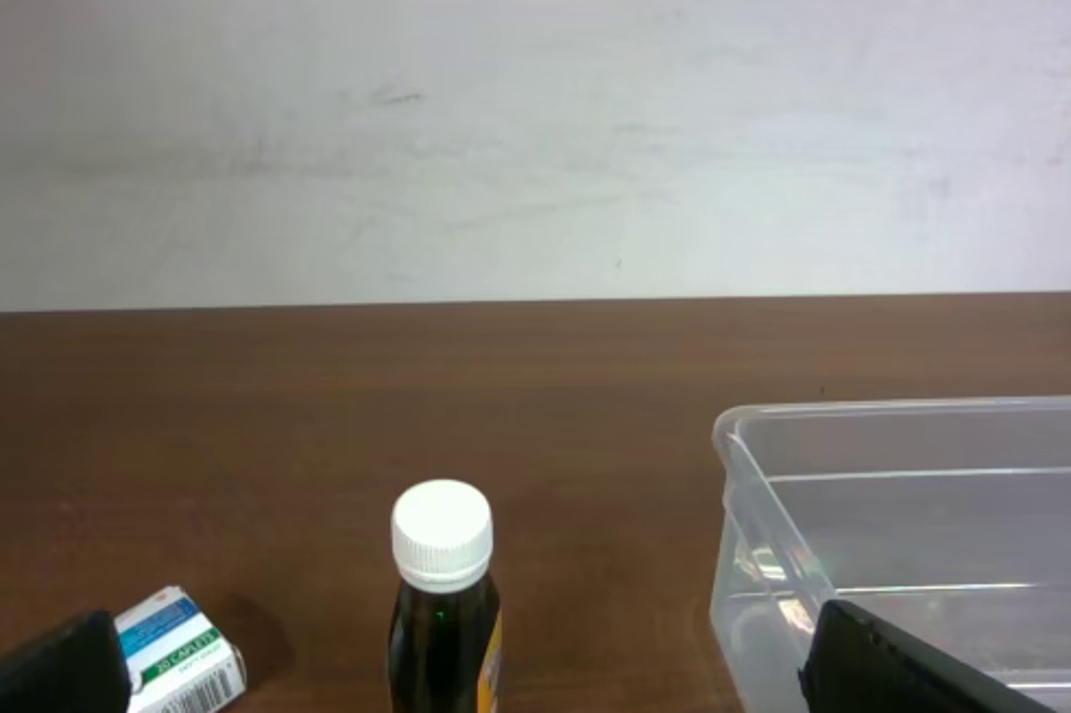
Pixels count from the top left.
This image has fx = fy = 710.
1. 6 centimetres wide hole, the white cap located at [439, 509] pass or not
yes
